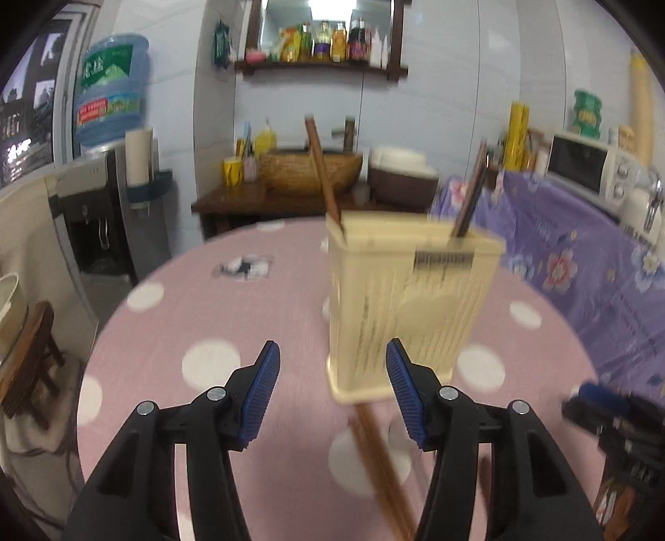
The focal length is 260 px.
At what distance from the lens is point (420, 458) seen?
0.579 ft

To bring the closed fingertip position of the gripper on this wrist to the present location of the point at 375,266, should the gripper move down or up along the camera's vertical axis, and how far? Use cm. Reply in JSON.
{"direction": "up", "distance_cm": 4.3}

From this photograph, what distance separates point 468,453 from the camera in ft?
0.152

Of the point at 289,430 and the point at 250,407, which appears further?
the point at 289,430

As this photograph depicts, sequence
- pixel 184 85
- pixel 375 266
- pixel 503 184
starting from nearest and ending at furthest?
pixel 375 266 → pixel 184 85 → pixel 503 184

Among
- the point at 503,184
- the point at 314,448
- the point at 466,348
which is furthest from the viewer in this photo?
the point at 503,184

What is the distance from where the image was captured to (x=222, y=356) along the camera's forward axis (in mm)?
262

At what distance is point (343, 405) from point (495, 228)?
2.736ft

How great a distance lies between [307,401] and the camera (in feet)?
0.746

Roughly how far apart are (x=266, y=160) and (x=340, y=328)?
75.6 centimetres

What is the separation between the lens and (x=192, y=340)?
27.6 cm

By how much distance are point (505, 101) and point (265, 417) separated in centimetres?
161.5

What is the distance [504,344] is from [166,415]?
0.387m

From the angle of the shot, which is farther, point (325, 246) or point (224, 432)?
point (325, 246)

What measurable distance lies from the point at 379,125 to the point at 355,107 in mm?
140

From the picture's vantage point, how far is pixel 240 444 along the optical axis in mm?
57

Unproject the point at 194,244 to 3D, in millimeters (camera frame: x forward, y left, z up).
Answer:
(888, 544, 139)

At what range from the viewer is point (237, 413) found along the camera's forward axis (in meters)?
0.067

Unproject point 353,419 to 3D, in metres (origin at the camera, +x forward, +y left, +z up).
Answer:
(0.212, -0.018, -0.130)

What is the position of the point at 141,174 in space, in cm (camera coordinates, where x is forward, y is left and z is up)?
(53.5, 55.1, 30.1)

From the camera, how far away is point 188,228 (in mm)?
852

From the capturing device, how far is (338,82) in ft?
2.953

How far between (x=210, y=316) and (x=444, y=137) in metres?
1.268

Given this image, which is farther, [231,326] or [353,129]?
[353,129]

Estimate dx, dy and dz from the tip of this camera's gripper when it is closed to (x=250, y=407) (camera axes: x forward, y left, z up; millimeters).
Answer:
(-59, 26, -6)

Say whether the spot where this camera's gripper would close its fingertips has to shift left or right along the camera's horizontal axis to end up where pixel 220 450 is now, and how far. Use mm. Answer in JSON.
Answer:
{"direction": "left", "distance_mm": 29}

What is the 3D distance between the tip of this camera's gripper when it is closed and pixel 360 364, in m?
0.084
